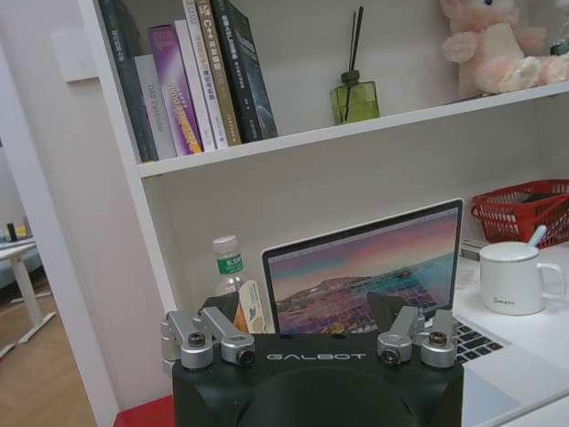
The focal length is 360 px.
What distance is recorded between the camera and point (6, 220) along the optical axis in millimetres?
4381

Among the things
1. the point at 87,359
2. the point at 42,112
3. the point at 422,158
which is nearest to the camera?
the point at 42,112

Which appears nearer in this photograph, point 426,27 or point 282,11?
point 282,11

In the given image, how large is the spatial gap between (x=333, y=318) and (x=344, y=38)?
1.998ft

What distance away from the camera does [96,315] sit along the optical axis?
0.754 meters

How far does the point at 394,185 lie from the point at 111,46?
2.106 ft

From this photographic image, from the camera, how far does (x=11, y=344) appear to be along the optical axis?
2935 millimetres

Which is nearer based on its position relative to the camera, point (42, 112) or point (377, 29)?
point (42, 112)

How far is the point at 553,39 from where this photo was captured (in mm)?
791

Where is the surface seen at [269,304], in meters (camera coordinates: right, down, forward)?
(-0.017, 0.105, 0.412)

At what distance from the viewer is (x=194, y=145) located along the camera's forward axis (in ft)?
1.930

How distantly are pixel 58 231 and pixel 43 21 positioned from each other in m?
0.395

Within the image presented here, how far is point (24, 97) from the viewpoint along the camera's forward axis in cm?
68.1

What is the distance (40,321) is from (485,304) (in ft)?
12.028

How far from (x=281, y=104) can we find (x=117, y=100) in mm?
369

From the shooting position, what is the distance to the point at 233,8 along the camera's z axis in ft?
2.068

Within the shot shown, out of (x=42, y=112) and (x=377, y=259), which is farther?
(x=42, y=112)

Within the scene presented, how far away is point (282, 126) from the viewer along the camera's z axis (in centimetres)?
78.6

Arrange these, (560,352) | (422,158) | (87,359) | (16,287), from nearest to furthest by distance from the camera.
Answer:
(560,352), (87,359), (422,158), (16,287)

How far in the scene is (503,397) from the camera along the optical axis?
1.289 feet

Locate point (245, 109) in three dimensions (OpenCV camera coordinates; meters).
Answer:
(-0.063, -0.167, 0.584)

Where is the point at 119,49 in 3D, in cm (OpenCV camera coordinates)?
(-24.3, -24.1, 53.4)

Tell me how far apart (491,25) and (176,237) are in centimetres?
80.8
